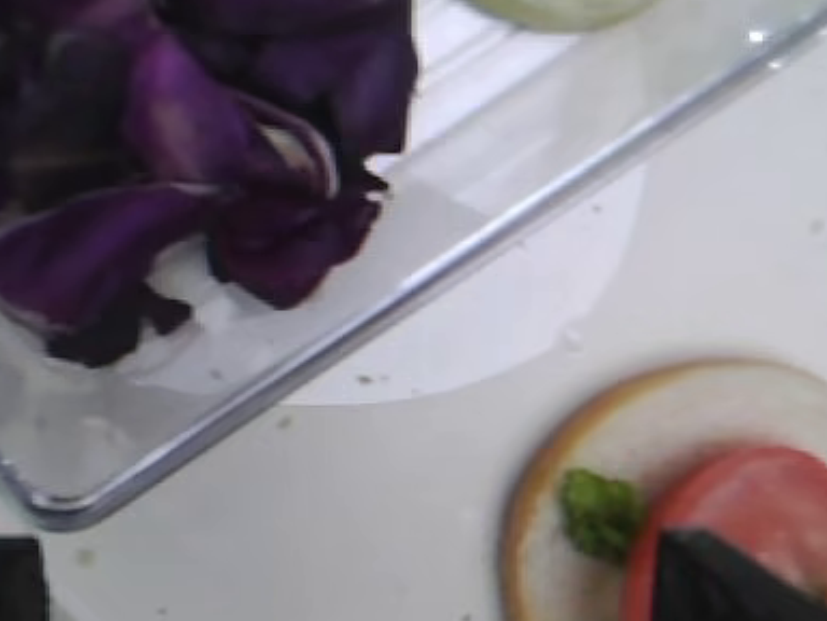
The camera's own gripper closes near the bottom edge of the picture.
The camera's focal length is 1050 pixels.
[request] how far away is the tomato slice near [769, 501] from the camera in this shot
1: 129mm 2: 208mm
[reply] 2
[request] Left or right: where is the tomato slice near [769, 501] relative to the jaws?
1: left 2: right
[reply] 2
